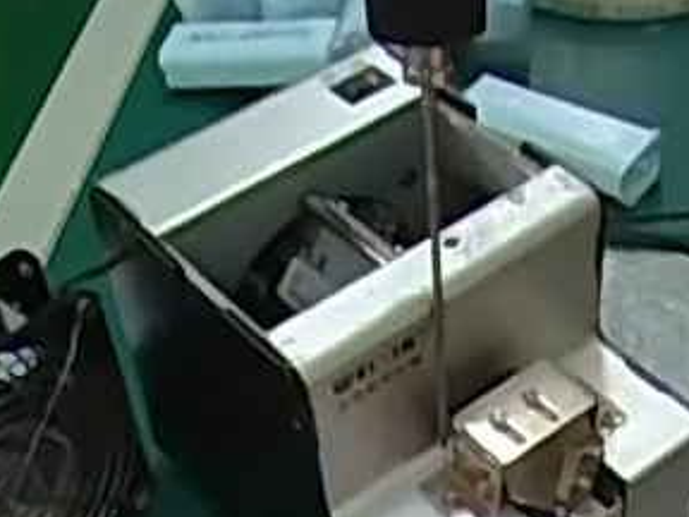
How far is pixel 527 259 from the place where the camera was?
0.450 metres

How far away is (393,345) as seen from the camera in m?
0.429

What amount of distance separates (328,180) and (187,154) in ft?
0.165

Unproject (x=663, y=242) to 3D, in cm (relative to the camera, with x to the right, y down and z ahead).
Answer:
(14.0, -0.7, 61.7)

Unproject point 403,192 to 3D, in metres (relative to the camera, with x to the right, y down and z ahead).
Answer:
(0.022, -0.024, 0.534)

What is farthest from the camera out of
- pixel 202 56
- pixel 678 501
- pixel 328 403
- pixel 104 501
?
pixel 202 56

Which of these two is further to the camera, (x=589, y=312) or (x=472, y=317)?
(x=589, y=312)

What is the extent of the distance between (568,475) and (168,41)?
1.329ft

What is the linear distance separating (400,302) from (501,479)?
2.59 inches

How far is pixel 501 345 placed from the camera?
47.6 cm

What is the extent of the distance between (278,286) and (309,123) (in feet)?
0.195

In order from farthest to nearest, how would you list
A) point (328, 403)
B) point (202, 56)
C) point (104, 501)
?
point (202, 56) > point (104, 501) > point (328, 403)

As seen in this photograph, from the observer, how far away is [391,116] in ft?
1.648

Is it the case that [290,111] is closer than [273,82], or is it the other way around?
[290,111]

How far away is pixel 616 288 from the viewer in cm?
61.7

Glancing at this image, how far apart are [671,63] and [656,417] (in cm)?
39.7

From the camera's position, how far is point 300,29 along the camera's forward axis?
0.765m

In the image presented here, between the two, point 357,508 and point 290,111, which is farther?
point 290,111

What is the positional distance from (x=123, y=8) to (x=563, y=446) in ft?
1.512

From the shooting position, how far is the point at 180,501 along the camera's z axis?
562mm

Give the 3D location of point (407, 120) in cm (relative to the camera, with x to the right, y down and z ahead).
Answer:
(2.3, -4.8, 50.5)

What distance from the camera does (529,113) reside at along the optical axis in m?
0.701

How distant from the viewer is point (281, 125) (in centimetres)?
50.8
